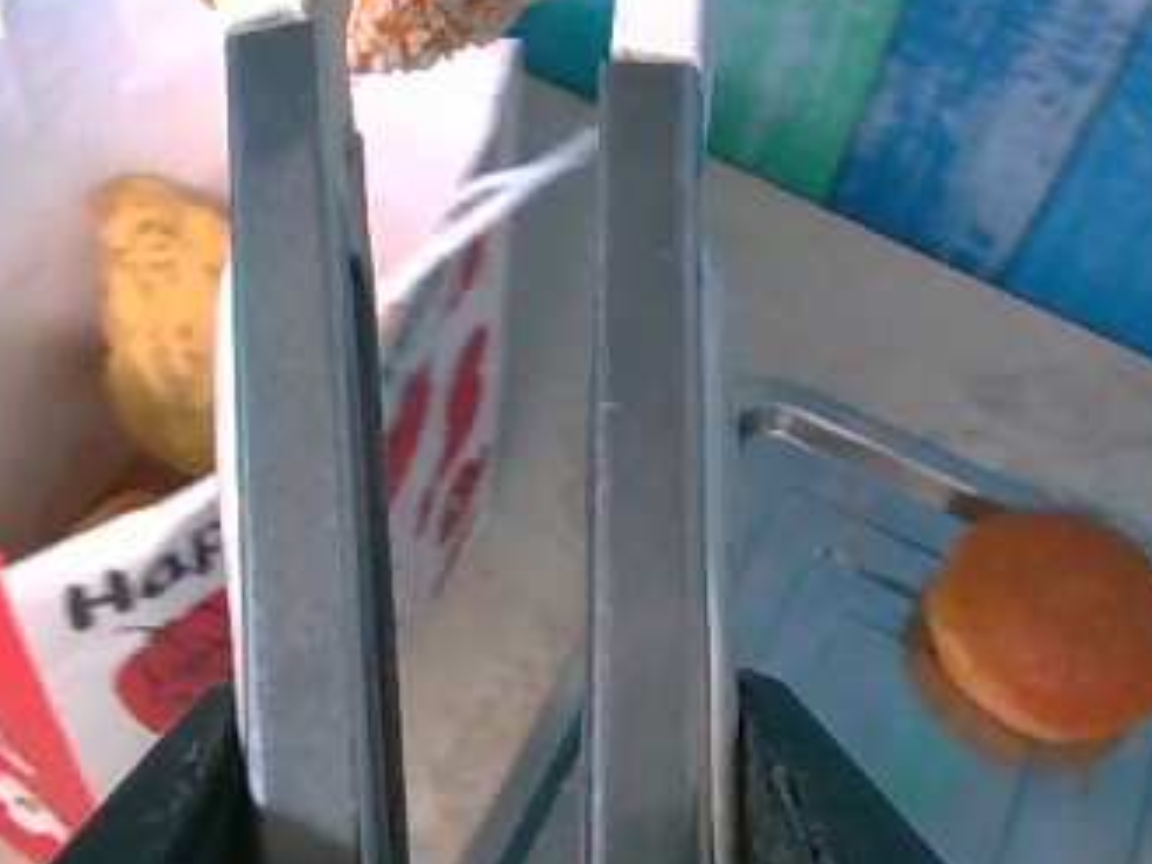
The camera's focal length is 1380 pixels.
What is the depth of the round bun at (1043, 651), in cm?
55.7
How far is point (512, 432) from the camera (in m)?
0.61
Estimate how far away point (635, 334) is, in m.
0.09
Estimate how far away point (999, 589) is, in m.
0.53
